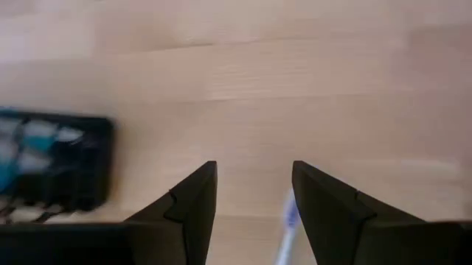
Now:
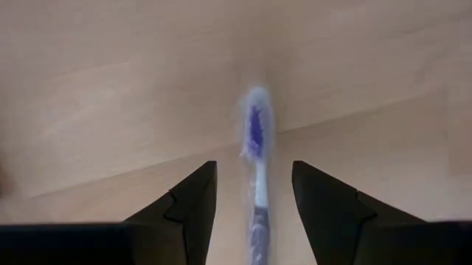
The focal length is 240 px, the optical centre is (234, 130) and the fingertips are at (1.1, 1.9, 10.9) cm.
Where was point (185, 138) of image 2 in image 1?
[250, 202]
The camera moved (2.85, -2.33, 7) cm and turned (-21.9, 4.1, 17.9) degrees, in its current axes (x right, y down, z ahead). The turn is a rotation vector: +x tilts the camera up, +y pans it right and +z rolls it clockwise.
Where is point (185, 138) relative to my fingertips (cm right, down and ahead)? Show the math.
In image 1: (250, 202)
Lens distortion: small
Without the rotation = (250, 202) rotated by (21.9, -4.1, -17.9) degrees = (239, 104)
Parallax in x = 239 - 185 = 54 px
Pixels from centre = 239 - 234 = 5 px
Depth = (focal length · move right - pixels from centre · move ahead) / parallax = (240 · 2.85 - 5 · 7) / 54 = (684 - 35) / 54 = 649 / 54 = 12.0 cm
Right of the camera = (x - centre x) · depth / focal length = (185 - 234) · 12.0 / 240 = -2.5 cm
Down from the camera = (y - centre y) · depth / focal length = (138 - 130) · 12.0 / 240 = 0.4 cm
Offset = (right, down, depth) - fingertips = (-2.5, 0.4, 12.0) - (1.1, 1.9, 10.9) = (-3.6, -1.5, 1.1) cm
Between the fingers? no
